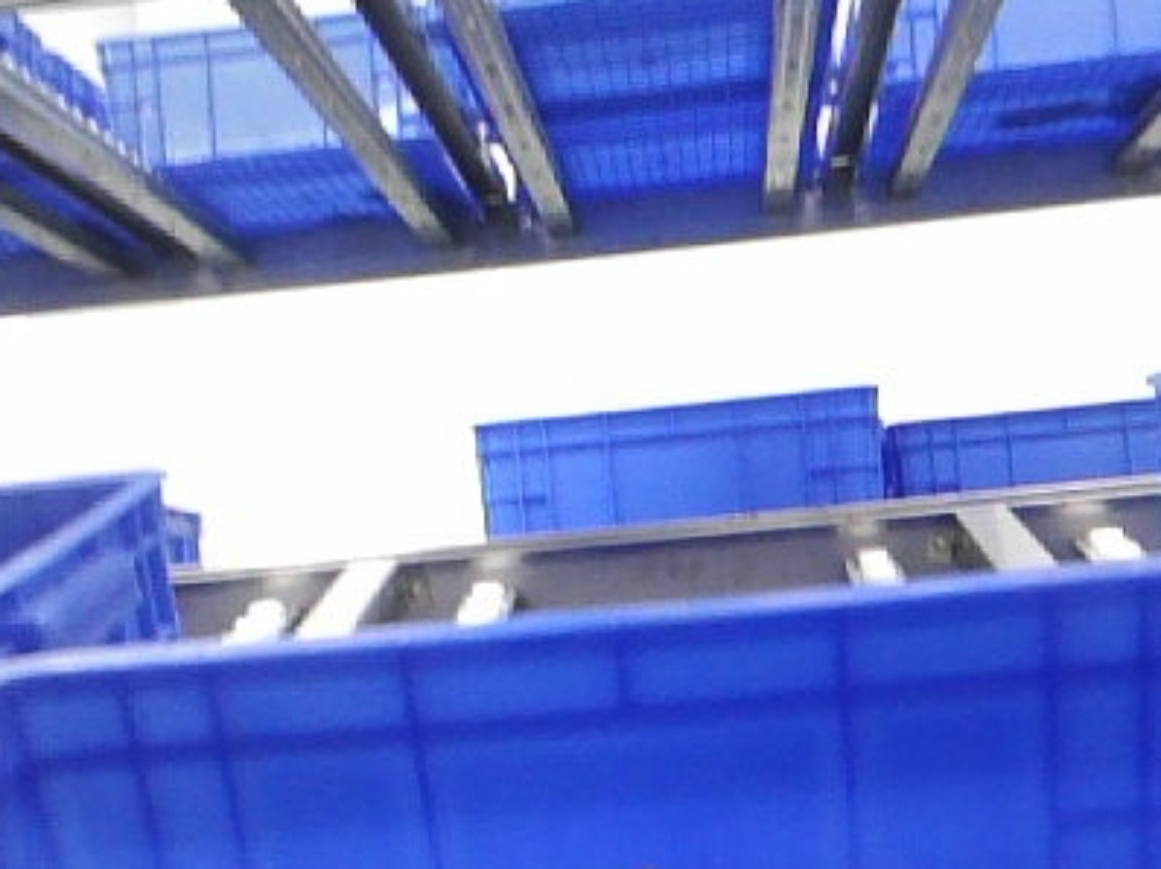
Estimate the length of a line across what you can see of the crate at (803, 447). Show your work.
Physical size ≈ 41.7 cm
Edge pixels: (484, 482), (878, 442)
Size in pixels = √((878 - 484)² + (482 - 442)²) = 396 px
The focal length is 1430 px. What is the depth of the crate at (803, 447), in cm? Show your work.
Depth = focal length × physical size / size in pixels = 1430 × 41.7 / 396 = 150.6 cm
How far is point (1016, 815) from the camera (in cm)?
46.6
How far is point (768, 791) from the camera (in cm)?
46.7
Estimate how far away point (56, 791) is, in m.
0.476
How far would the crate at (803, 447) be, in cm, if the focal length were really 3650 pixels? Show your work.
Depth = focal length × physical size / size in pixels = 3650 × 41.7 / 396 = 384.4 cm
